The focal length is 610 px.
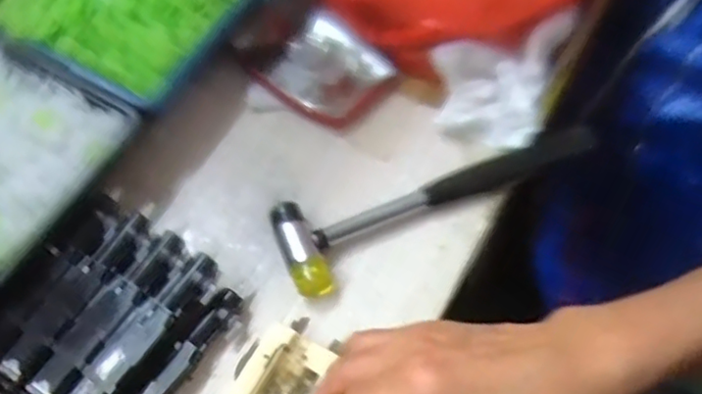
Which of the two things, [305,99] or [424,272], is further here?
[305,99]

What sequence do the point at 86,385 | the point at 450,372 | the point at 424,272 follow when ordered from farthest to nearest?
the point at 424,272
the point at 86,385
the point at 450,372

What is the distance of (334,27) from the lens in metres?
0.514

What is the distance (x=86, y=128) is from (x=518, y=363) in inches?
11.93

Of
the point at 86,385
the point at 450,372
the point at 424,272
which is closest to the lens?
the point at 450,372

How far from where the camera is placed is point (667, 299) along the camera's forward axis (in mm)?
284

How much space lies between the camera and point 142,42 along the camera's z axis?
1.432 feet

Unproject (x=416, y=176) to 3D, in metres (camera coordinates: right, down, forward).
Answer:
(0.048, -0.015, 0.451)

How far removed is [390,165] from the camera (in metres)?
0.454

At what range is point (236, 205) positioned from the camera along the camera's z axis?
1.427 ft

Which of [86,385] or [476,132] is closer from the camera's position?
[86,385]

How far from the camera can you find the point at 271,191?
43.9 centimetres

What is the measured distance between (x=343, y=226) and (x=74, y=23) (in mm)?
240

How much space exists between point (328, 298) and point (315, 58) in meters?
0.207

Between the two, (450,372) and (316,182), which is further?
(316,182)

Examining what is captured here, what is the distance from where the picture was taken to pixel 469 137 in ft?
1.491

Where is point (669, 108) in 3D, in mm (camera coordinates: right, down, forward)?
(257, -72, 495)

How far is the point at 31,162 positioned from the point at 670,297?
374mm

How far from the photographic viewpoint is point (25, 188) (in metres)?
0.385

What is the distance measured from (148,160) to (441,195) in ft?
0.702

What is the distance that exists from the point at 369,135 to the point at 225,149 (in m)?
0.108

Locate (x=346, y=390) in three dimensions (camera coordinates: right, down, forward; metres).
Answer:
(-0.002, 0.088, 0.277)

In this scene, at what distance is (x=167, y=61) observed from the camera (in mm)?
436
